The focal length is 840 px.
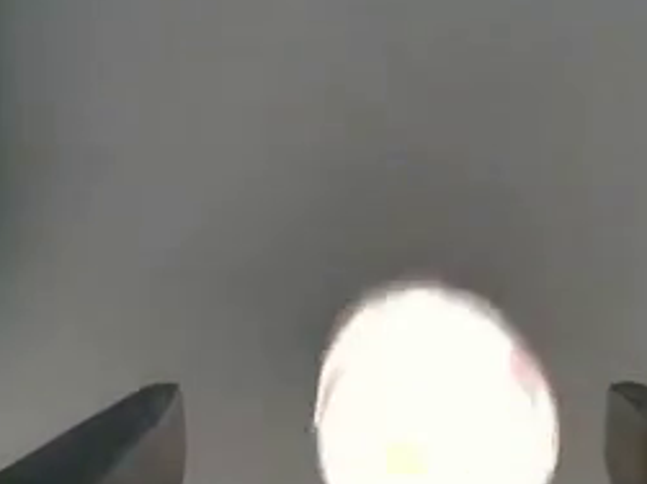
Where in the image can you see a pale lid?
(436, 426)

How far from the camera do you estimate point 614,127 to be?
18.2cm

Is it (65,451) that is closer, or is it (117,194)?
(65,451)

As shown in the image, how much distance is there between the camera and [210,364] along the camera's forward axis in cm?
18.5

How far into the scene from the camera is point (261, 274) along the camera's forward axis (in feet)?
0.604

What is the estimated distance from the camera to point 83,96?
0.183 meters

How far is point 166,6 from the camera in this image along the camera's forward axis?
18.2 centimetres

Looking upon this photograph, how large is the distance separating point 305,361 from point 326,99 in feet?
0.189

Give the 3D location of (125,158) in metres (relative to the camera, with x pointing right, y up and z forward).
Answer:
(-0.043, 0.018, 0.184)

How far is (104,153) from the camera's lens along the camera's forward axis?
18.4cm

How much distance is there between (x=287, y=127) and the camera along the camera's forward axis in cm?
18.3

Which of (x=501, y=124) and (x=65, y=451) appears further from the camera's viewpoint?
(x=501, y=124)

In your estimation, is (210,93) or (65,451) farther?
(210,93)

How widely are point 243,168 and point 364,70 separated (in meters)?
0.033

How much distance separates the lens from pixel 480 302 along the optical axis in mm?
184

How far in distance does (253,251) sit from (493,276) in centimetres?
5.3

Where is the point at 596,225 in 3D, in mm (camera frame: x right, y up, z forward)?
(59, 3, 183)
